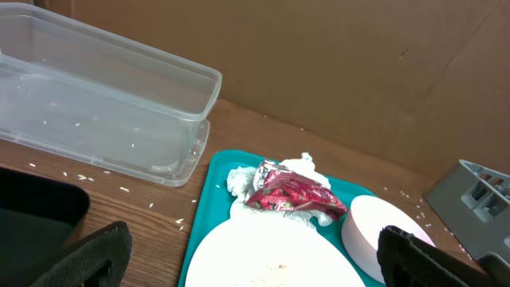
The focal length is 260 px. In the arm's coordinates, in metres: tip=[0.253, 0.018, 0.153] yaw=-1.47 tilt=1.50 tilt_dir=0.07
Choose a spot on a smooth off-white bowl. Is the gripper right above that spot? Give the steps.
Smooth off-white bowl: pixel (372, 214)
Spot straight below the gripper: below the picture
Gap right in the picture ≈ 0.202 m
Gap up in the picture ≈ 0.177 m
Picture right, in the arm's axes = (cos(yaw), sin(yaw)) = (cos(-1.47), sin(-1.47)) = (0.101, -0.995)
Picture up, in the arm's axes = (-sin(yaw), cos(yaw)) = (0.995, 0.101)
Move = gap right · picture right + gap up · picture up = 0.202 · (0.101, -0.995) + 0.177 · (0.995, 0.101) = (0.197, -0.183) m
Goal = tip + move = (0.253, 0.018) + (0.197, -0.183) = (0.450, -0.165) m
Length of the move = √(0.197² + (-0.183)²) = 0.269 m
Lined up (within 0.02 m)? 0.269 ≥ 0.02, so no
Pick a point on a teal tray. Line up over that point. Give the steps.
Teal tray: pixel (217, 199)
Spot straight below the gripper: below the picture
Gap right in the picture ≈ 0.007 m
Gap up in the picture ≈ 0.184 m
Picture right, in the arm's axes = (cos(yaw), sin(yaw)) = (cos(-1.47), sin(-1.47)) = (0.101, -0.995)
Picture up, in the arm's axes = (-sin(yaw), cos(yaw)) = (0.995, 0.101)
Move = gap right · picture right + gap up · picture up = 0.007 · (0.101, -0.995) + 0.184 · (0.995, 0.101) = (0.184, 0.012) m
Goal = tip + move = (0.253, 0.018) + (0.184, 0.012) = (0.437, 0.030) m
Length of the move = √(0.184² + 0.012²) = 0.184 m
Lined up to begin with (within 0.02 m)? 0.184 ≥ 0.02, so no
